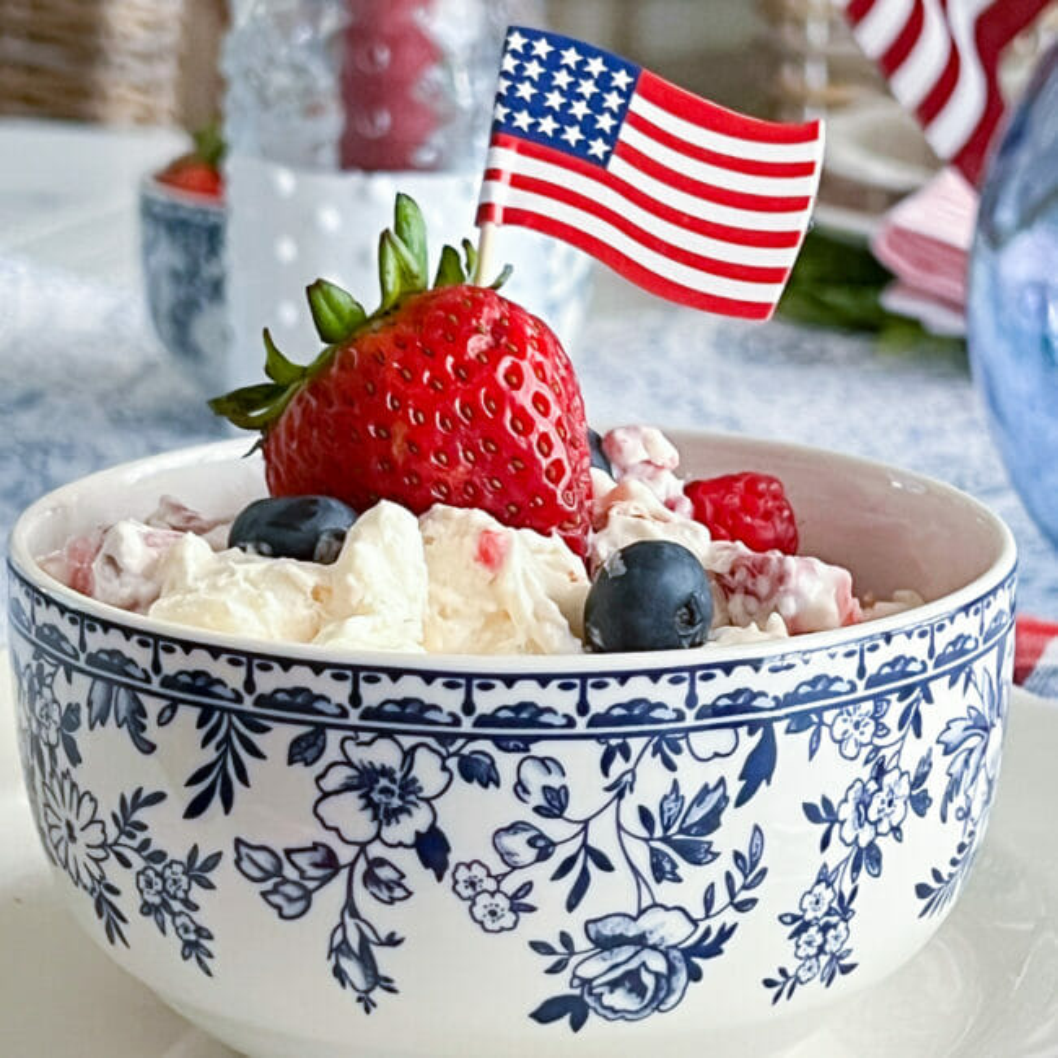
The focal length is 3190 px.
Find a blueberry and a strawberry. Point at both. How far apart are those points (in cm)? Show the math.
Blueberry: at (293, 528), depth ≈ 37.3 cm
Strawberry: at (425, 397), depth ≈ 38.7 cm
Difference across the image ≈ 2.2 cm
Depth difference = 38.7 - 37.3 = 1.4 cm
Total distance = √(difference across the image² + depth difference²) = √(2.2² + 1.4²) = 2.6 cm
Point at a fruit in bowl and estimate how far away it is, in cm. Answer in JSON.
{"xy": [507, 733], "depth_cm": 33.8}
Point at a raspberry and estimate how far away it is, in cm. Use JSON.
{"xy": [746, 510], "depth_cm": 40.2}
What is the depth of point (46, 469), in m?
0.601
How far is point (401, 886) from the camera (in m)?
0.344
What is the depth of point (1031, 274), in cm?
52.3
